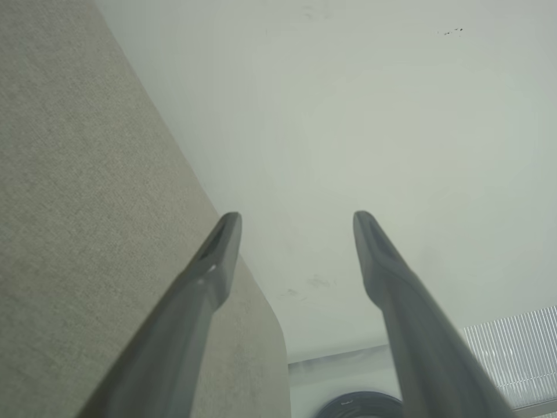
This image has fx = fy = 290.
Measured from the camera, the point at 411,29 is 0.49 m away.
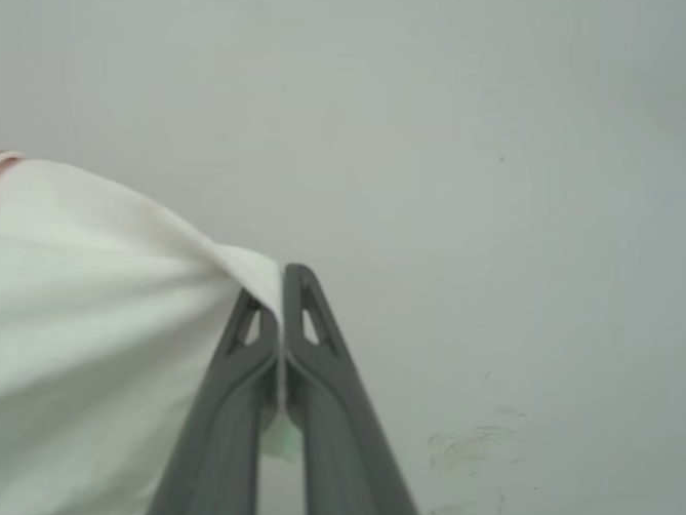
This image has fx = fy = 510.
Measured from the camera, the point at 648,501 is 0.61 m away.
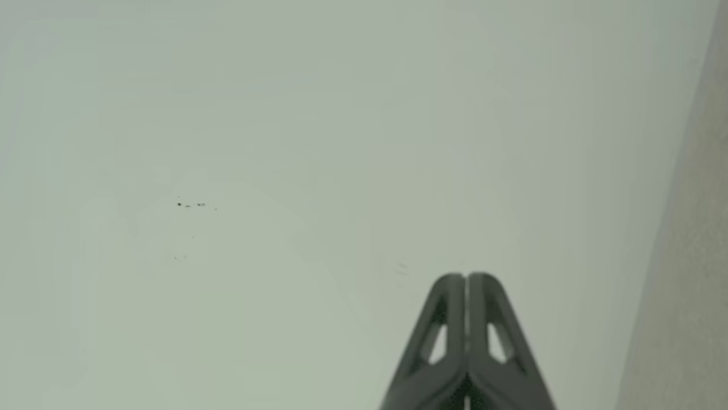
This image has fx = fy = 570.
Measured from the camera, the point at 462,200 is 0.65 m away.
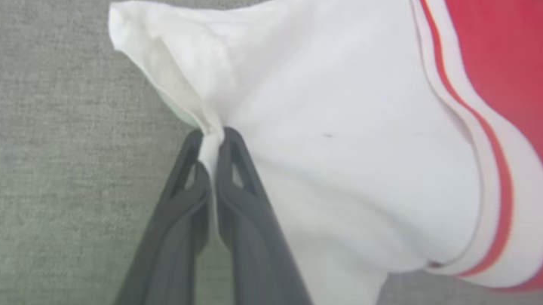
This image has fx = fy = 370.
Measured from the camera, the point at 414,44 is 0.16 m away.
